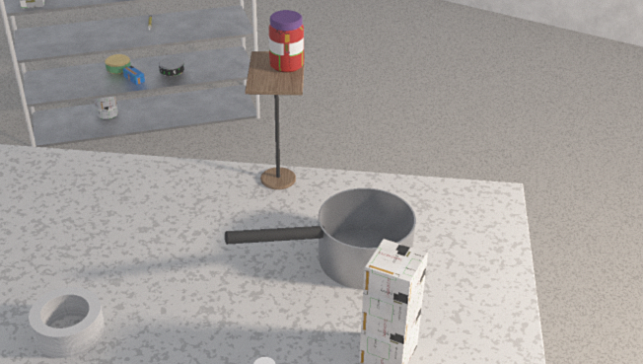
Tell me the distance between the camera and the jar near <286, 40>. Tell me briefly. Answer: The jar near <286, 40> is at a depth of 1.54m.
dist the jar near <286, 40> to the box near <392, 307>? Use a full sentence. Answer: The distance from the jar near <286, 40> to the box near <392, 307> is 0.55m.
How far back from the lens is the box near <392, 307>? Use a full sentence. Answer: The range from the camera to the box near <392, 307> is 1.25m.
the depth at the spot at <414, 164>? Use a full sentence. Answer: Looking through the camera, the spot at <414, 164> is about 2.83m away.
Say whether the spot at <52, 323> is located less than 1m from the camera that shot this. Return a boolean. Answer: false
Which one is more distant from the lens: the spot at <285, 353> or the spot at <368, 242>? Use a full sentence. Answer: For the spot at <285, 353> versus the spot at <368, 242>, the deeper object is the spot at <368, 242>.
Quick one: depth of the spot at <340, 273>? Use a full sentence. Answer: From the look of it, the spot at <340, 273> is 1.48m from the camera.
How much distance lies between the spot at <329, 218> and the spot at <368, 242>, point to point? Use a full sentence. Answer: The 3D distance between the spot at <329, 218> and the spot at <368, 242> comes to 0.09m.
